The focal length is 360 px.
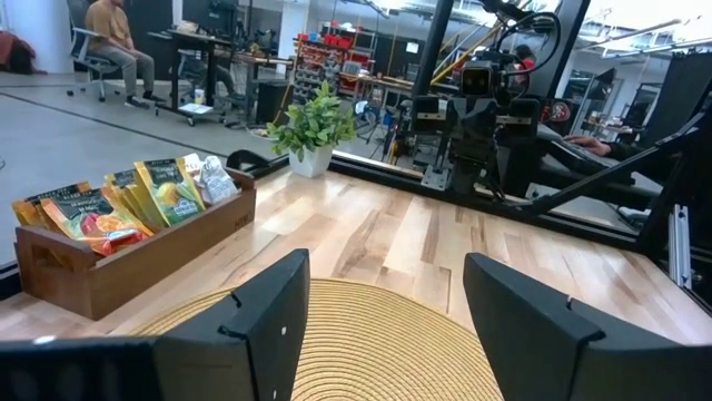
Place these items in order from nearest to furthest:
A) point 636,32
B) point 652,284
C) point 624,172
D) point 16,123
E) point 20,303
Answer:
point 20,303
point 652,284
point 624,172
point 16,123
point 636,32

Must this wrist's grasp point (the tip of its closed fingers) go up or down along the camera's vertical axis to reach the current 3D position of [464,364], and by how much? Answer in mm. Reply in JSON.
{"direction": "down", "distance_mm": 123}

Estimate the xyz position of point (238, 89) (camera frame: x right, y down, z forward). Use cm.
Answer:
(-131.2, -124.7, 390.7)

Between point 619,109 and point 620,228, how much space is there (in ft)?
11.37

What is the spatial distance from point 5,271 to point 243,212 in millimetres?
222

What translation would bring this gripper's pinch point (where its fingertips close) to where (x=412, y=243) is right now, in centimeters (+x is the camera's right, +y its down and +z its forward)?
(6.7, 3.7, 41.3)

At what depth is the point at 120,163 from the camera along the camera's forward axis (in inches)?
86.21

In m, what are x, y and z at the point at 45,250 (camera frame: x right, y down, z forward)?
(-0.254, 0.037, 0.288)

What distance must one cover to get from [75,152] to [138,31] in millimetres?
2022

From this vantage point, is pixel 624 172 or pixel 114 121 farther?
pixel 114 121

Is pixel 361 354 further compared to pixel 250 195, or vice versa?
pixel 250 195

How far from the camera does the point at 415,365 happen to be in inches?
12.06

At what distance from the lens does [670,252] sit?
2.009 ft

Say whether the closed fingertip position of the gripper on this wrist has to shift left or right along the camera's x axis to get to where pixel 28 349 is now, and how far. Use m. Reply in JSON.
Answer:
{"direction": "left", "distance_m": 0.042}

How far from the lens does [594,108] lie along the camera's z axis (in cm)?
350.5

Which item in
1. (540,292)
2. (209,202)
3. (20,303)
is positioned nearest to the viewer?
(540,292)

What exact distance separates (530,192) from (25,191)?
2227 mm

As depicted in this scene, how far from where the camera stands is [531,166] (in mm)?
1028

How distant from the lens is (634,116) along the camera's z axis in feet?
10.91

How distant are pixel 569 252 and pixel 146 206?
616 mm

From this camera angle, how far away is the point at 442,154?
2.444 ft

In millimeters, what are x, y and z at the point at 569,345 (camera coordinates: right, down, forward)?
(37, 25, 63)

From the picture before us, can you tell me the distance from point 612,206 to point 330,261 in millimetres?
694

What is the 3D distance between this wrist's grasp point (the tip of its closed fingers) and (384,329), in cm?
24.7

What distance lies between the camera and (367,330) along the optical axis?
332 millimetres

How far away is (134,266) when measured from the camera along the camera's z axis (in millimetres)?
317

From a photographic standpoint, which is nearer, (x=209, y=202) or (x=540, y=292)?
(x=540, y=292)
